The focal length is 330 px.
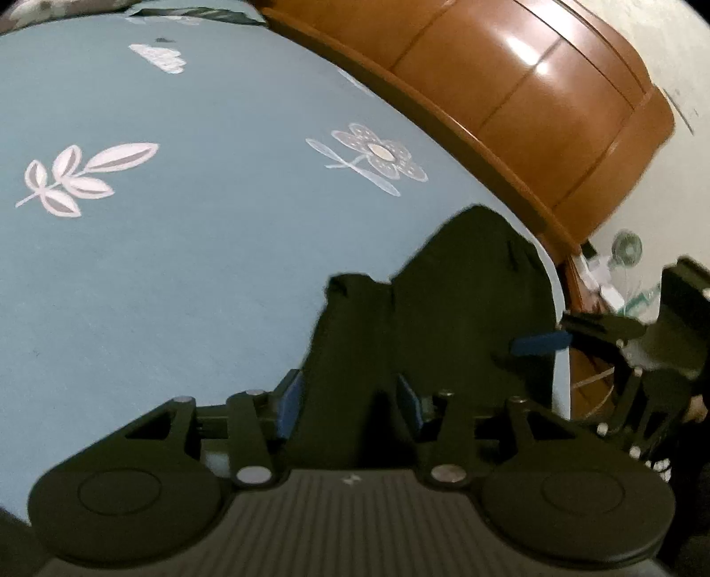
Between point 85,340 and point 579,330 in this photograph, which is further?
point 579,330

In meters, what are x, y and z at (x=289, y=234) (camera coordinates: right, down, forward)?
(-0.047, -0.049, 0.247)

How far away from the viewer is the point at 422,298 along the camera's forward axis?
0.248 meters

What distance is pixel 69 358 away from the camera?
0.370ft

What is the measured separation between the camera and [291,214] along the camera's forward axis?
0.262 m

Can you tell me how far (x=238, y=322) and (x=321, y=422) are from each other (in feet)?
0.239

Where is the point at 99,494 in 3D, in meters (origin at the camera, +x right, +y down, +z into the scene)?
(-0.049, 0.038, 0.042)

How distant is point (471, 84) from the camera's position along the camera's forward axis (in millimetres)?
618

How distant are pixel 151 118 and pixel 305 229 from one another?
189 mm

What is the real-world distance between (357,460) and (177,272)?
0.145 metres

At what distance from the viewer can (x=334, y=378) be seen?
0.171 m

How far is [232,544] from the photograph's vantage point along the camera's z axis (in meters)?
0.040

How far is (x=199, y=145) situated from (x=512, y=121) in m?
0.691

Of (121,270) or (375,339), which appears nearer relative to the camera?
(121,270)

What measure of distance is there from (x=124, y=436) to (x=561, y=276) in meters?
0.878

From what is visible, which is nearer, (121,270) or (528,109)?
(121,270)

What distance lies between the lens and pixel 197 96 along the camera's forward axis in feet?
0.964

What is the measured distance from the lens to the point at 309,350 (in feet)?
0.601

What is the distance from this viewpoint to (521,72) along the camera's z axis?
55.8 cm

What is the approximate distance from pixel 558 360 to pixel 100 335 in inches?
20.10

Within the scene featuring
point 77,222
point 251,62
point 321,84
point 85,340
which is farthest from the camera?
point 321,84

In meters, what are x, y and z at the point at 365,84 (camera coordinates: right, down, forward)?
(0.038, -0.537, 0.700)

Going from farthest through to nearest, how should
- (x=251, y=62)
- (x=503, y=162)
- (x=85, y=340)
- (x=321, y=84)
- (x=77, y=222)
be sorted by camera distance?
(x=503, y=162) → (x=321, y=84) → (x=251, y=62) → (x=77, y=222) → (x=85, y=340)
